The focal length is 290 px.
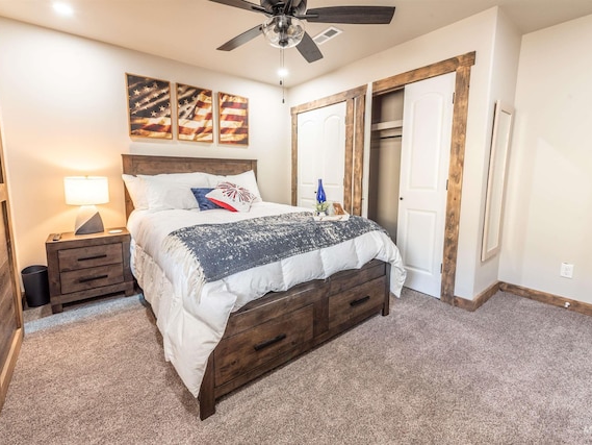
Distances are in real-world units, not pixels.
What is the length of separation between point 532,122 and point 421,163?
3.42 feet

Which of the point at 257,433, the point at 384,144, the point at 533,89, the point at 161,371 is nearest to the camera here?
the point at 257,433

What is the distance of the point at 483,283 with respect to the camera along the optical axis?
2.81m

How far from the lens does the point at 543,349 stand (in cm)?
206

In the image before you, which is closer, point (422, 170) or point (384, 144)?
point (422, 170)

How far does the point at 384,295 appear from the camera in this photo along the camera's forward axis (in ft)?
8.05

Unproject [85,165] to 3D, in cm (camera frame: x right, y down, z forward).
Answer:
(-214, -58, 288)

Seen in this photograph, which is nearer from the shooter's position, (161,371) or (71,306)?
(161,371)

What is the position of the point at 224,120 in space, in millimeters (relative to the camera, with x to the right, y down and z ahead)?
(-943, -1328, 3755)

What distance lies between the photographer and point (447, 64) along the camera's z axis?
2.62m

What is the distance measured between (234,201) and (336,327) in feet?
5.14

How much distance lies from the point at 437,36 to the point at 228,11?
1863mm

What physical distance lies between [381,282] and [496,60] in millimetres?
2059

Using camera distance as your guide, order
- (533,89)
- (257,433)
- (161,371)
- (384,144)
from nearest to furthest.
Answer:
(257,433), (161,371), (533,89), (384,144)

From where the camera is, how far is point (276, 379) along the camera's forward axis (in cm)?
171

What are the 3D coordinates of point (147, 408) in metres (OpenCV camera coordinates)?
(-0.77, 0.96, 1.48)

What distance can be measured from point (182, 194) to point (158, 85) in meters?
1.33

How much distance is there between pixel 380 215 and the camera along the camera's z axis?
4030mm

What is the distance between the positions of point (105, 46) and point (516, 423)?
4.32 m

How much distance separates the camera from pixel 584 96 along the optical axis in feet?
8.29

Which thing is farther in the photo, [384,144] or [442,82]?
[384,144]

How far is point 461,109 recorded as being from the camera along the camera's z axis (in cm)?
257

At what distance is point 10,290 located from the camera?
1.91m
